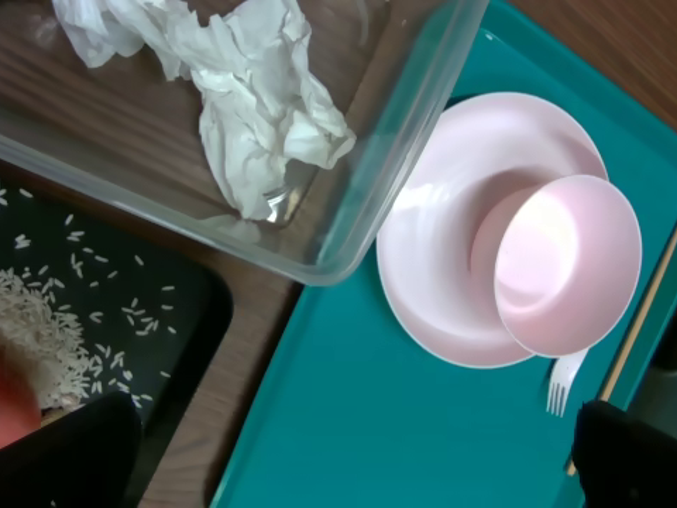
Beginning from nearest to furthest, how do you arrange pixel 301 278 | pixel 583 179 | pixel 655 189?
pixel 301 278 → pixel 583 179 → pixel 655 189

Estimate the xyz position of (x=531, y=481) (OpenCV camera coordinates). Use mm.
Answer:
(162, 192, 375)

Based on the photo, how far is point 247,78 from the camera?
0.25m

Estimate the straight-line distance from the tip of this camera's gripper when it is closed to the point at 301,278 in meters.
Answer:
0.10

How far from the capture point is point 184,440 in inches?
11.37

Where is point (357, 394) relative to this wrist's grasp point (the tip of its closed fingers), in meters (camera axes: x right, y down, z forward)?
(0.010, 0.063, 0.222)

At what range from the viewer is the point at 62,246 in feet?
0.82

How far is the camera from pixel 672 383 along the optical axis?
377mm

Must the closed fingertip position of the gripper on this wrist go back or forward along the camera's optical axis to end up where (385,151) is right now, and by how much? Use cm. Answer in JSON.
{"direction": "forward", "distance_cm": 11.3}

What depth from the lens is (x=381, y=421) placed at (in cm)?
32.5

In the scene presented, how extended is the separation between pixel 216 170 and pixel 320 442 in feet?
0.63

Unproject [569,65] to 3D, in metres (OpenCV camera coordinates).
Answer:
(0.161, -0.131, 0.310)

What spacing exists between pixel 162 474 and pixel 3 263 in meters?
0.15

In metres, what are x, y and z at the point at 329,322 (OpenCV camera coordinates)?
(-0.006, 0.045, 0.304)

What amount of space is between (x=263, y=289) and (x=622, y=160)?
29.3cm

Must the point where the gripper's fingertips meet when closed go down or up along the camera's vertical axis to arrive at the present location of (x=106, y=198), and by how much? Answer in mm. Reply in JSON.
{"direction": "up", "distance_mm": 55}

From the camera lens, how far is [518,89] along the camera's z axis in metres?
0.31

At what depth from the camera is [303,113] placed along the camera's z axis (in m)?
0.24

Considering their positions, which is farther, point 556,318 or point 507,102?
point 556,318

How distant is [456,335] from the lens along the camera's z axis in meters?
0.32

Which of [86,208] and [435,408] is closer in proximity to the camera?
[86,208]

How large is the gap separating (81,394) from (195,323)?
72mm

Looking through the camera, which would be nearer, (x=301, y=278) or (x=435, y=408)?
(x=301, y=278)

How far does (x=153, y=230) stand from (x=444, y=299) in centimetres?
19.3

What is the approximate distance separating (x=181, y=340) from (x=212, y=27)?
0.568 feet

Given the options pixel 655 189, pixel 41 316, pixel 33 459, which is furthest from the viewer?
pixel 655 189

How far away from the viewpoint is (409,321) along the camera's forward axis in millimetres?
308
